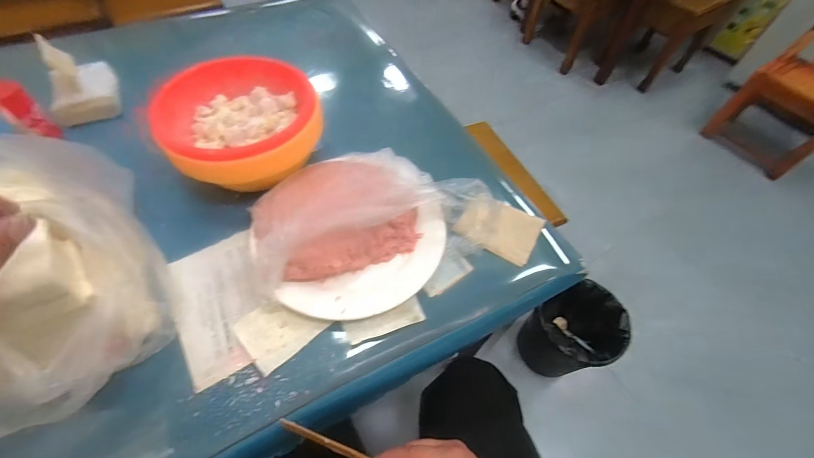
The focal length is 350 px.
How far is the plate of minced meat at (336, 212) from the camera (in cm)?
44.7
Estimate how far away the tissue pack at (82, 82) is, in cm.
57.3
